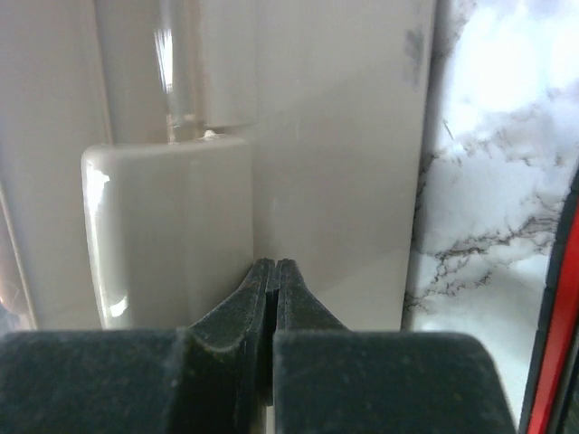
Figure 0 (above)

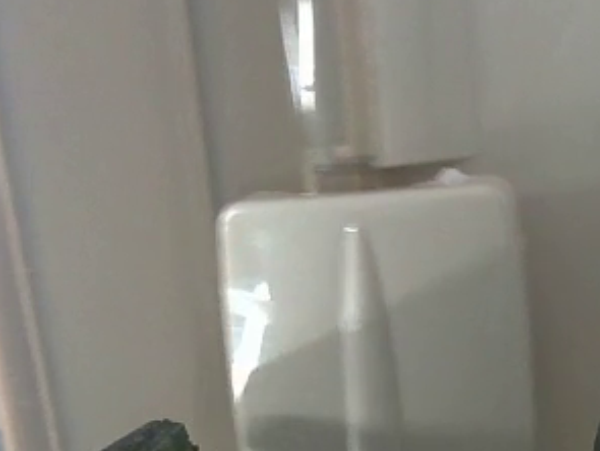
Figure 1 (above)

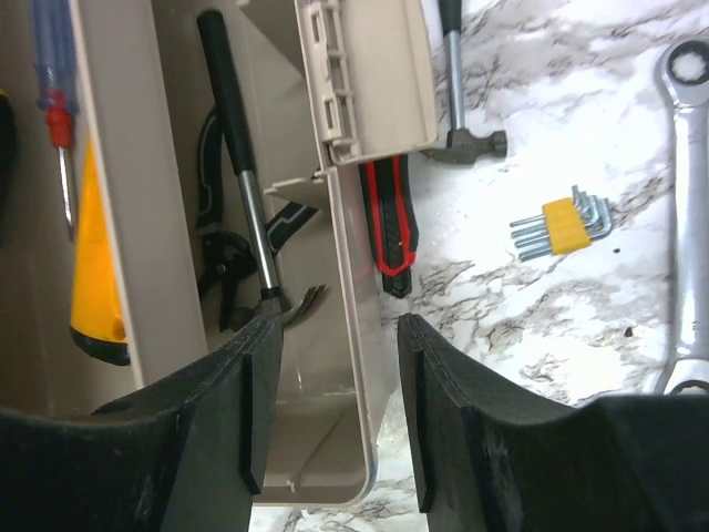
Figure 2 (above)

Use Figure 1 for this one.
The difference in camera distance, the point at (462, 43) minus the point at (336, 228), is 2.6 centimeters.
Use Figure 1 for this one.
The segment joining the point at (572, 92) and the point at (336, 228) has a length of 6.1 centimeters.
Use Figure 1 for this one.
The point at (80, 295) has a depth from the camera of 17.0 centimeters.
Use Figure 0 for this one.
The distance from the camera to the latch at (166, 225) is 10.6 centimeters.
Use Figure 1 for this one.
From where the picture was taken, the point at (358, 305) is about 12.7 centimeters away.
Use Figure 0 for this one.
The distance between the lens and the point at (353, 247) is 17.5 centimeters.
